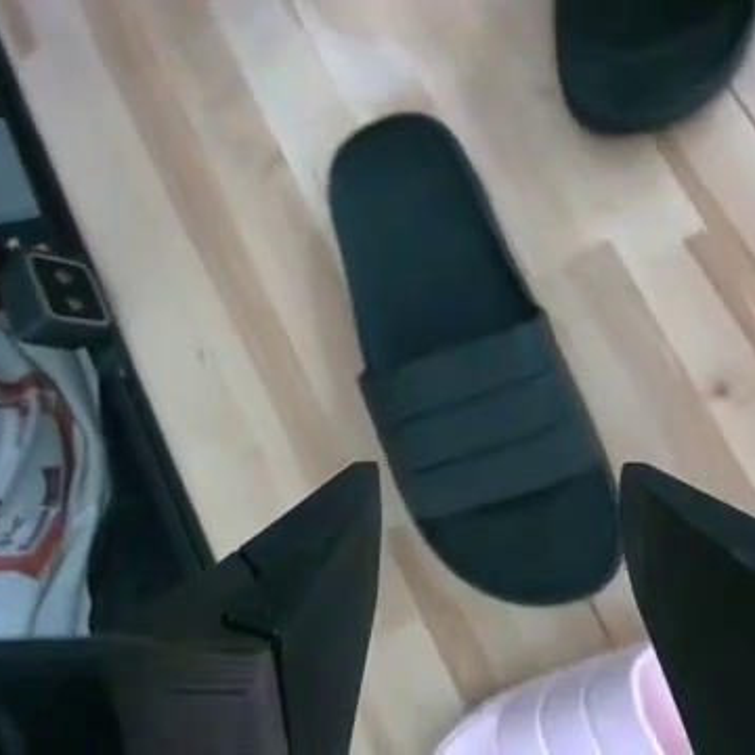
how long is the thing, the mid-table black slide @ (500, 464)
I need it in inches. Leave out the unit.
10.0
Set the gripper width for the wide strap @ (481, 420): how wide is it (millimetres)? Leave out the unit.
89
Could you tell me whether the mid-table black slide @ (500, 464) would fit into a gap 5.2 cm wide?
No
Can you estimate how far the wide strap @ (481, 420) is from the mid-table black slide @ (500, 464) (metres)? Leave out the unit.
0.021
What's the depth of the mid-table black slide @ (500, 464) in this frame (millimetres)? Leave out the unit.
302
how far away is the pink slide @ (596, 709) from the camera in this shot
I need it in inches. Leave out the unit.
11.0
